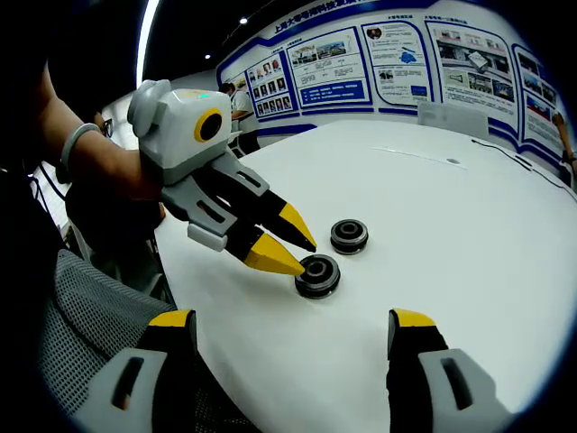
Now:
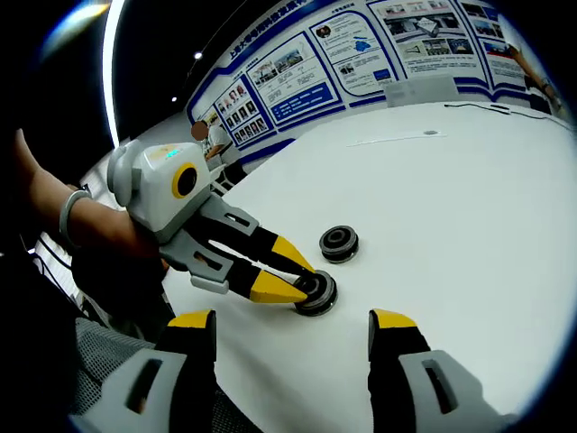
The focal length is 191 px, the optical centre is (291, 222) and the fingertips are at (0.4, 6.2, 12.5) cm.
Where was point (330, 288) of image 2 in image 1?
[334, 275]
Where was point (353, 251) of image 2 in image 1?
[362, 246]
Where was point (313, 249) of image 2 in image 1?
[322, 234]
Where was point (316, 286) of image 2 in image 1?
[323, 270]
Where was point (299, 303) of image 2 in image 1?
[299, 281]
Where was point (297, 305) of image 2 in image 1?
[296, 283]
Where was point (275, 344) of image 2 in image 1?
[266, 321]
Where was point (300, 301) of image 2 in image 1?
[300, 278]
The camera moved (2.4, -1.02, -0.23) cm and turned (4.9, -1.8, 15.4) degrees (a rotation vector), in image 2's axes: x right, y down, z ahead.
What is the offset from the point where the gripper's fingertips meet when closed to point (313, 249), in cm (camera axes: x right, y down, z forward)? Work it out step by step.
In image 1: (322, 234)
Lens distortion: small
With the camera's turn undone = (322, 234) rotated by (-4.9, 1.8, -15.4) degrees = (333, 241)
Parallax in x = 333 - 313 = 20 px
Pixels from centre = 333 - 291 = 42 px
Depth = (focal length * move right - pixels from centre * move ahead) / parallax = (191 * 2.4 - 42 * (-0.23)) / 20 = (458.4 - (-9.66)) / 20 = 468.06 / 20 = 23.4 cm
Right of the camera = (x - centre x) * depth / focal length = (313 - 291) * 23.4 / 191 = 2.7 cm
Down from the camera = (y - centre y) * depth / focal length = (249 - 222) * 23.4 / 191 = 3.3 cm
From the fingertips = (right, down, depth) - fingertips = (2.7, 3.3, 23.4) - (0.4, 6.2, 12.5) = (2.3, -2.9, 10.9) cm
Between the fingers? no
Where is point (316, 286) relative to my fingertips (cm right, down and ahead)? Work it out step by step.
In image 1: (323, 270)
Lens distortion: small
With the camera's turn undone = (323, 270) rotated by (-4.9, 1.8, -15.4) degrees = (344, 277)
Parallax in x = 344 - 316 = 28 px
Pixels from centre = 344 - 291 = 53 px
Depth = (focal length * move right - pixels from centre * move ahead) / parallax = (191 * 2.4 - 53 * (-0.23)) / 28 = (458.4 - (-12.19)) / 28 = 470.59 / 28 = 16.8 cm
Right of the camera ≈ 2.3 cm
Down from the camera ≈ 5.8 cm
From the fingertips = (right, down, depth) - fingertips = (2.3, 5.8, 16.8) - (0.4, 6.2, 12.5) = (1.9, -0.4, 4.3) cm
Between the fingers? no
